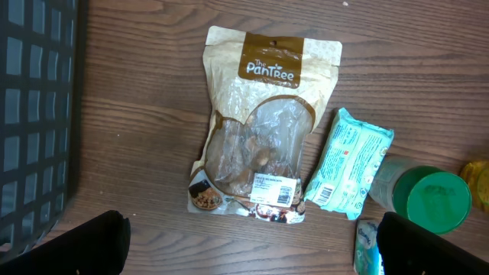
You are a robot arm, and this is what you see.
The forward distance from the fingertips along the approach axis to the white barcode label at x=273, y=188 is 16.0cm.
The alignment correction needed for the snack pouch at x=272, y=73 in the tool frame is 3.0cm to the right and 1.5cm up.
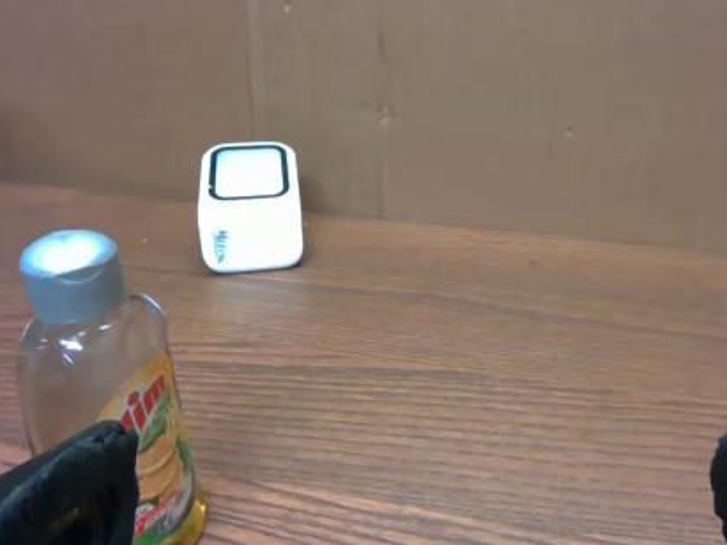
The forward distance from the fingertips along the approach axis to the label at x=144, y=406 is 10.9cm.
